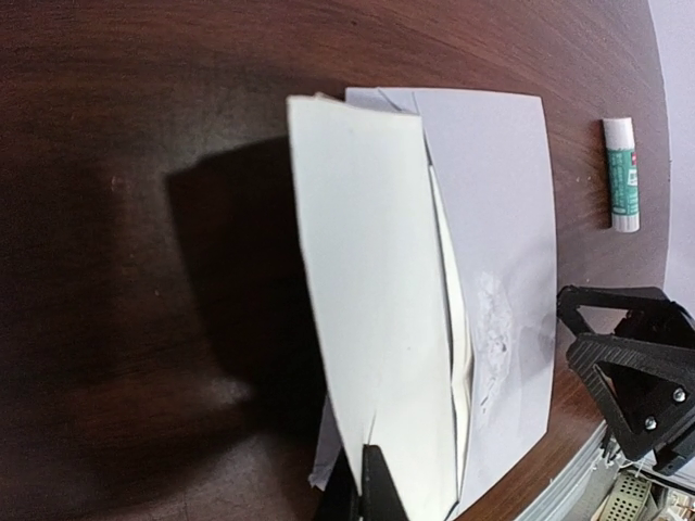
- What's the range from the camera to the glue stick at (620, 174)? Report lengths in centimeters.
- ~21.9 centimetres
- How far into the scene is the tabletop at (130, 130), counting from the camera? Report lengths in centimeters.
- ~7.2 centimetres
- What is the Euclidean distance between the tabletop at (130, 130) and the letter at (369, 293)? Report lengths in centimeters.
- ~7.6 centimetres
- Depth comparison between the spot at pixel (202, 452) and the envelope at (495, 206): which is farther?
- the envelope at (495, 206)
